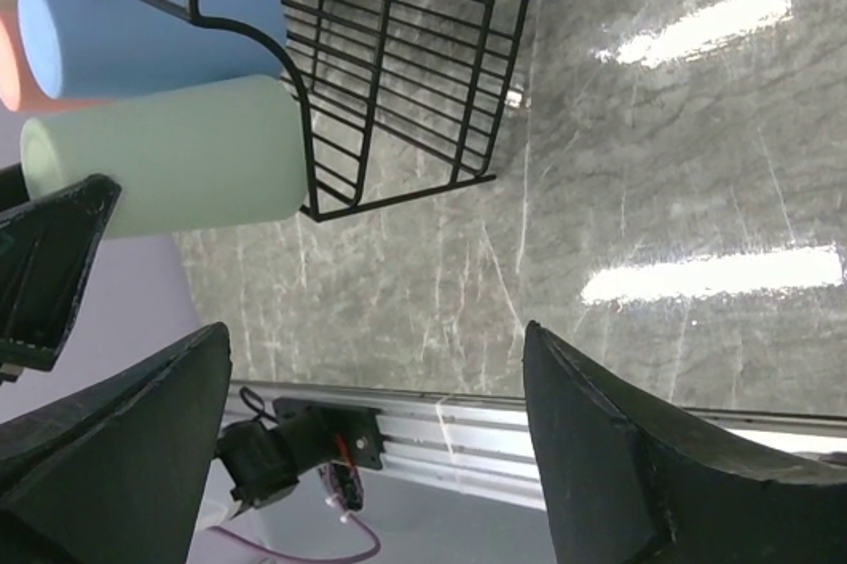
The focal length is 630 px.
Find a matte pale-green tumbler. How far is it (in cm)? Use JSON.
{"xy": [203, 156], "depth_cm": 30.9}
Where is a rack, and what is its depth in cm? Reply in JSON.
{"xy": [399, 58], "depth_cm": 50.6}
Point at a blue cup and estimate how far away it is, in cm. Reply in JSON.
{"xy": [98, 42], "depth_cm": 31.8}
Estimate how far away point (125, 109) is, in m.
0.304
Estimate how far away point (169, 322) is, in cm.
92.5
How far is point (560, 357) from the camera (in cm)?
11.7
